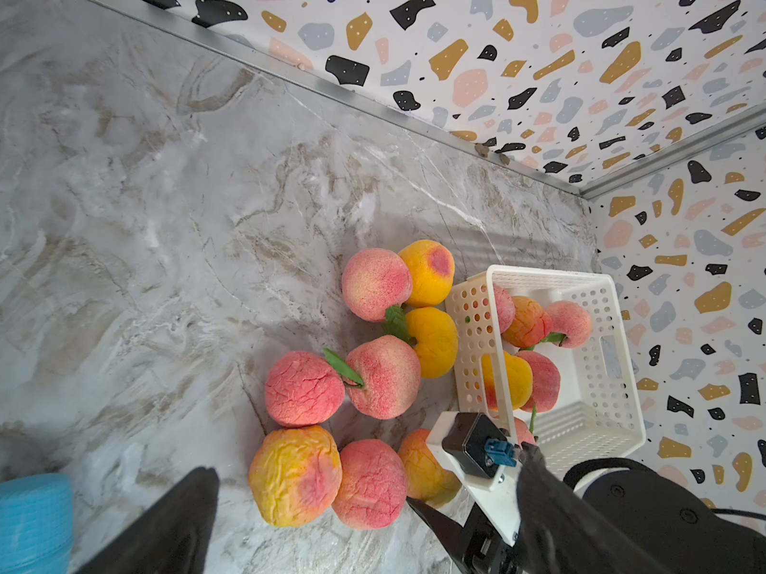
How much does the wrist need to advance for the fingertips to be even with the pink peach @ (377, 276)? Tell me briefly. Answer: 21.4 centimeters.
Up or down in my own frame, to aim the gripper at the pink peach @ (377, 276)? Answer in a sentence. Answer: It's down in the gripper's frame.
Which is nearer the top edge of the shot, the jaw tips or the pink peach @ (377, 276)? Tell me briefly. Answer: The pink peach @ (377, 276) is closer to the top edge than the jaw tips.
